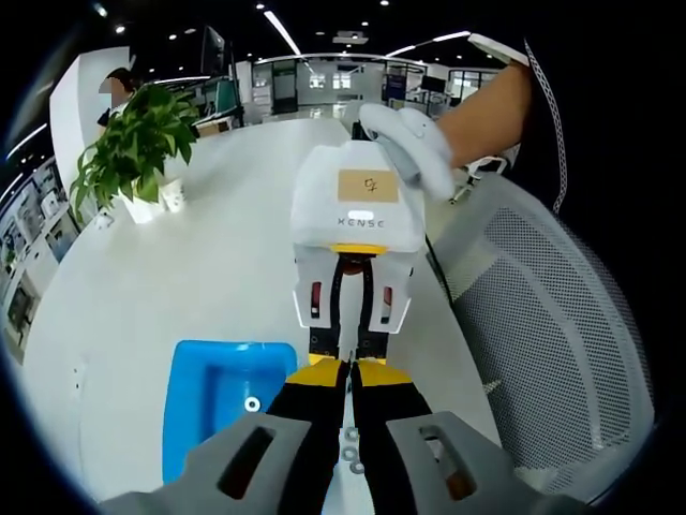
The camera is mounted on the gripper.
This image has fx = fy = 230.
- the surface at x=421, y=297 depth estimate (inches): 10.9
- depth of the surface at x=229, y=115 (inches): 47.5
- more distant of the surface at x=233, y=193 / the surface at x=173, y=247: surface at x=233, y=193
